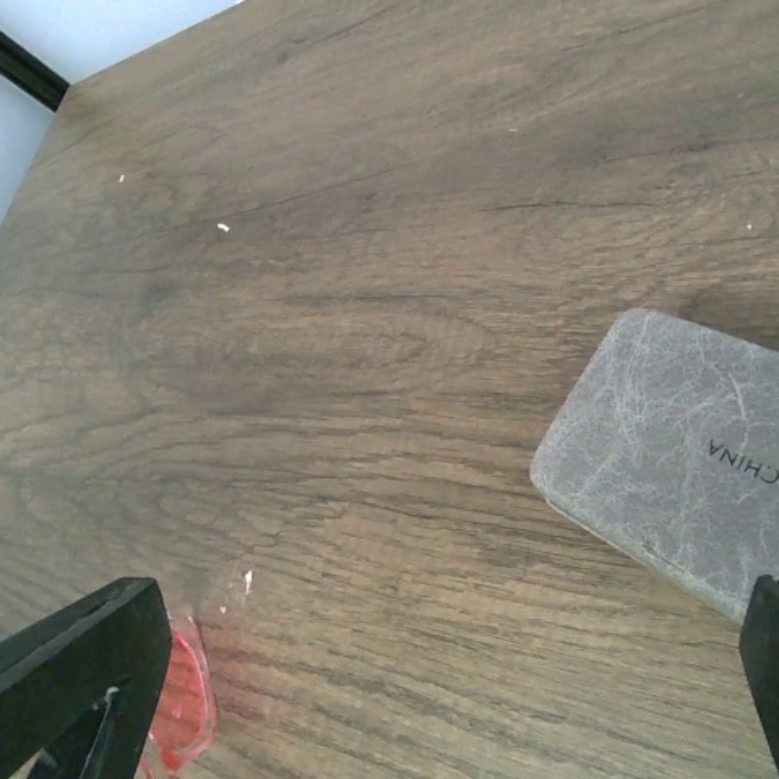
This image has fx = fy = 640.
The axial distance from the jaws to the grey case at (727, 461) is 3 inches.
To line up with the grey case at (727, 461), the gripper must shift right.
